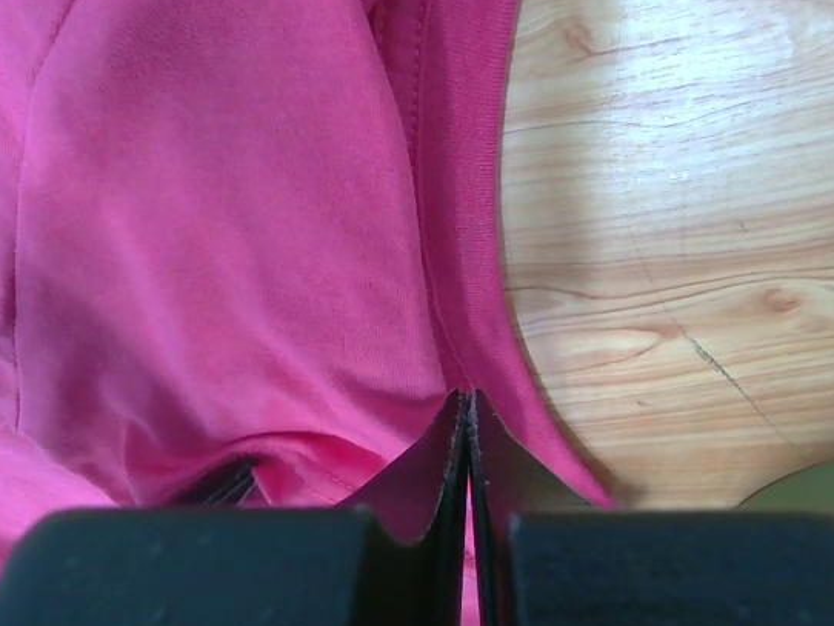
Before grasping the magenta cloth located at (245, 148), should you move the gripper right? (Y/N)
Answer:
N
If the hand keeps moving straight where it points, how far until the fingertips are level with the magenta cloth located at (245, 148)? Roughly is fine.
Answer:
0.03 m
